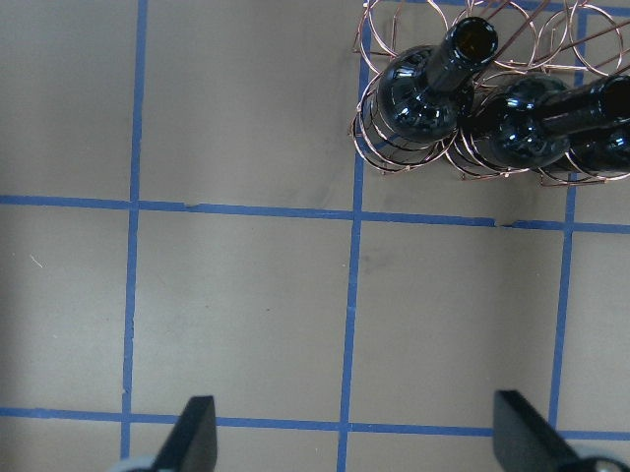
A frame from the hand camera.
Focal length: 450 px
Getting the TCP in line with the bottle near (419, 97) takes 5.9 cm right and 14.0 cm up.
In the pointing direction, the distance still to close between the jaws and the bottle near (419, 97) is 17.0 cm.
